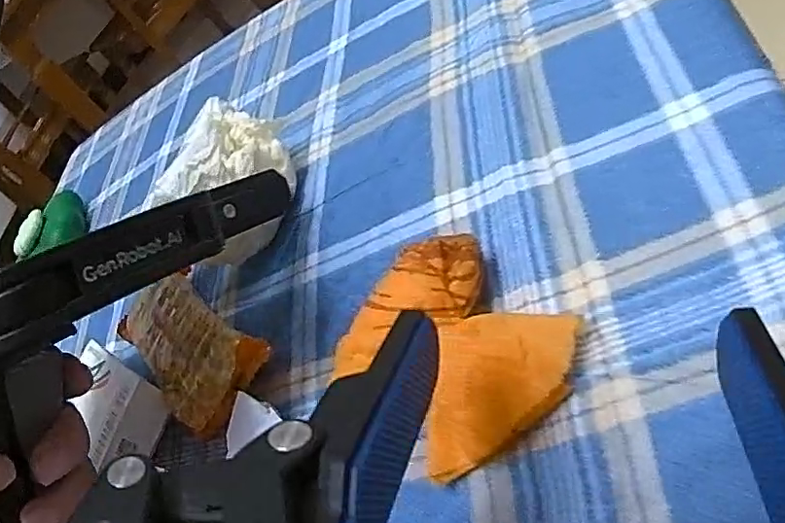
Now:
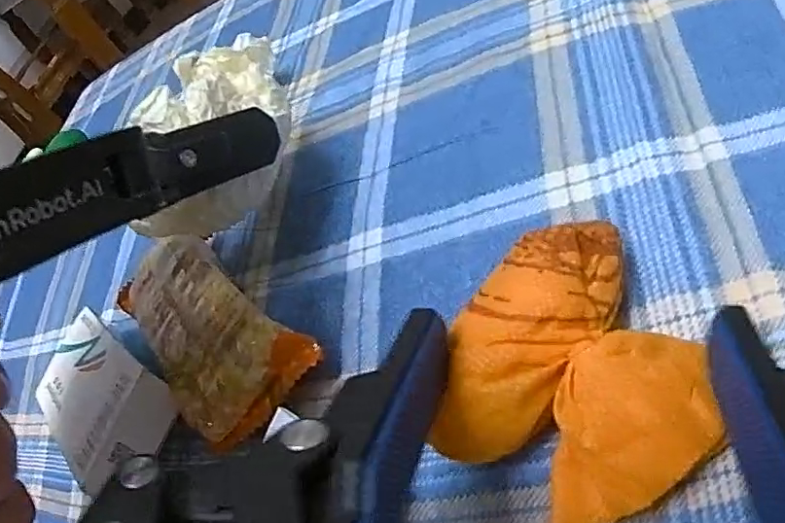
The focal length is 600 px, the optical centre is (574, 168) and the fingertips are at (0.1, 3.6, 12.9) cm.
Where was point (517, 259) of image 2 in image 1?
[397, 265]
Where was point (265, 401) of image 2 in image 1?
[233, 394]
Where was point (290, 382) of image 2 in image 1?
[250, 376]
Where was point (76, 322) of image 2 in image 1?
[84, 352]
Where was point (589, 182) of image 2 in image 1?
[466, 201]
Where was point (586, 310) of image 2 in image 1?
[445, 302]
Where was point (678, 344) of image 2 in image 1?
[520, 323]
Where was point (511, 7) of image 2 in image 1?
[417, 58]
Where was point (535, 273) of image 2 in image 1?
[408, 275]
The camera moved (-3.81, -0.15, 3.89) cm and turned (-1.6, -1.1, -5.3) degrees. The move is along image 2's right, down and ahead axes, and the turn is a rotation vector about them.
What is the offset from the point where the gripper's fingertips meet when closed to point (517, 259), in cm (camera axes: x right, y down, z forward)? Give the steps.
Same point in image 1: (397, 265)
Lens distortion: too large to triangulate
Depth ≈ 12.8 cm
Right of the camera = (x − centre x) × depth ÷ focal length = (517 − 574) × 12.8 ÷ 600 = -1.2 cm
Down from the camera = (y − centre y) × depth ÷ focal length = (259 − 168) × 12.8 ÷ 600 = 1.9 cm
Offset = (right, down, depth) − fingertips = (-1.2, 1.9, 12.8) − (0.1, 3.6, 12.9) = (-1.3, -1.7, -0.1) cm
Between the fingers? maybe
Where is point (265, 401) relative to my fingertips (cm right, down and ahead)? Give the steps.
Same point in image 1: (233, 394)
Lens distortion: too large to triangulate
Depth ≈ 14.2 cm
Right of the camera ≈ -8.6 cm
Down from the camera ≈ 6.5 cm
Offset = (right, down, depth) − fingertips = (-8.6, 6.5, 14.2) − (0.1, 3.6, 12.9) = (-8.7, 2.9, 1.3) cm
Between the fingers? no
